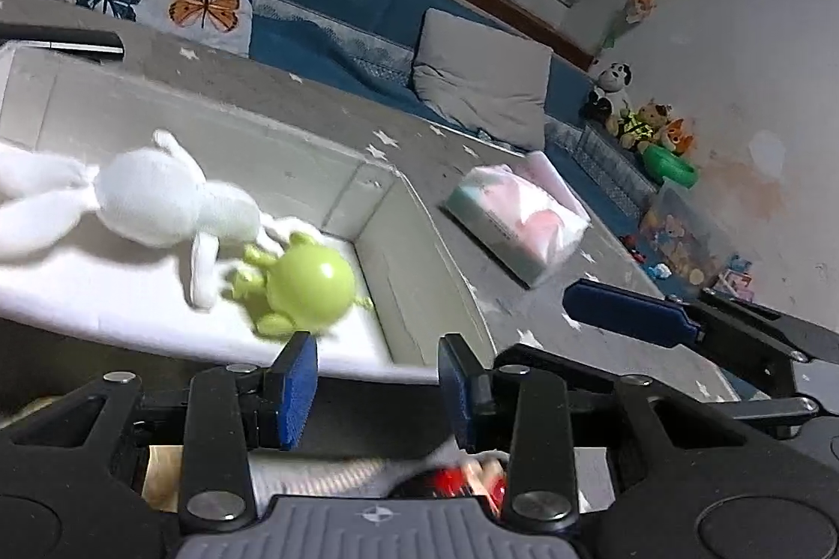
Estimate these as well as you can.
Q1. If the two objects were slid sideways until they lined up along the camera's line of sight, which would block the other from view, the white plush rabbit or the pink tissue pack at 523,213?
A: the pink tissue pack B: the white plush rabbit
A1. B

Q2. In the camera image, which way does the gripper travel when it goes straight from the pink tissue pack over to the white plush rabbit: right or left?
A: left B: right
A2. A

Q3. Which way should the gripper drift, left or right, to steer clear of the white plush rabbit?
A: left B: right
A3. B

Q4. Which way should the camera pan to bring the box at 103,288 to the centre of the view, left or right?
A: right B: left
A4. B

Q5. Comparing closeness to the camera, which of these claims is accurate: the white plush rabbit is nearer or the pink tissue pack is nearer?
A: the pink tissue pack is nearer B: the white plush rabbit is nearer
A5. B

